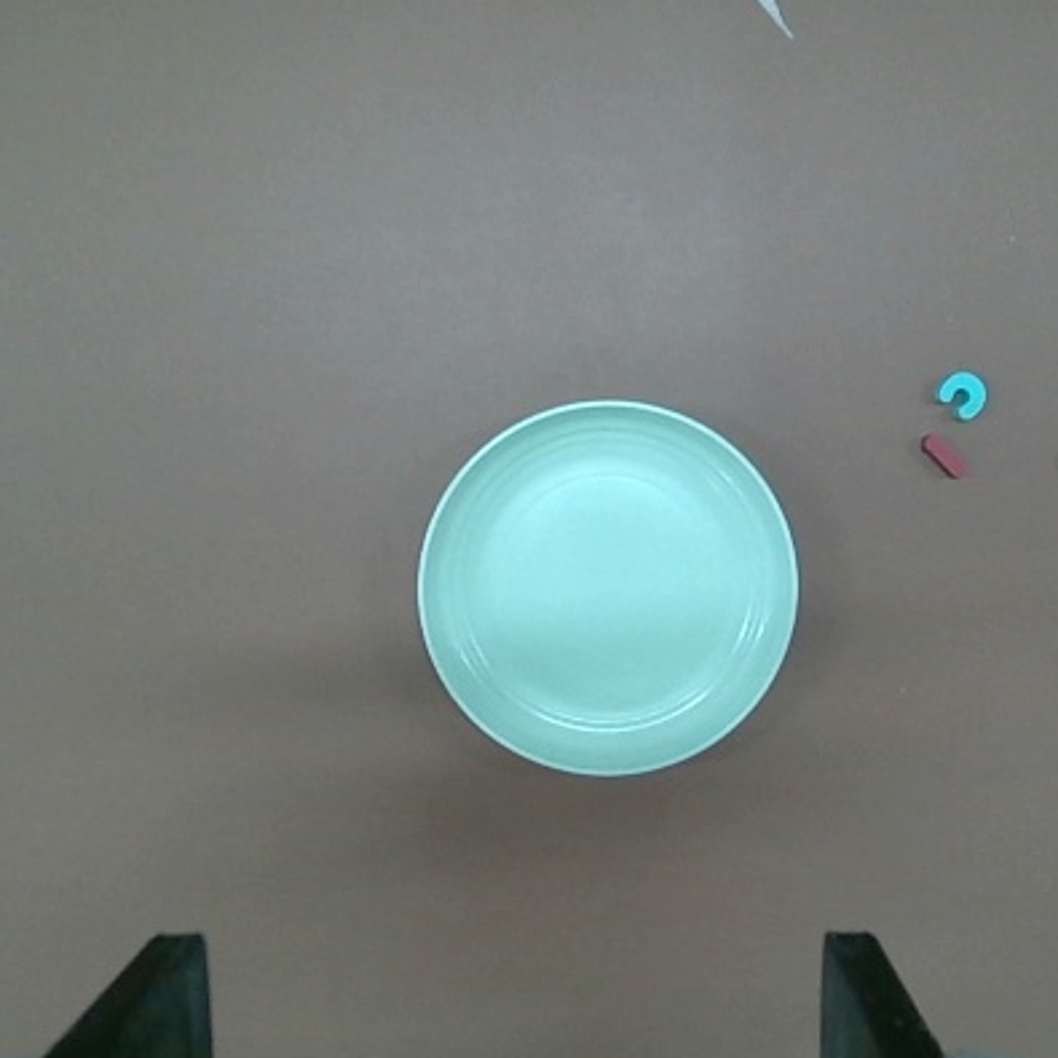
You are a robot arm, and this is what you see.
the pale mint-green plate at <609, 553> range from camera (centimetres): 56
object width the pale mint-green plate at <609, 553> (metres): 0.20
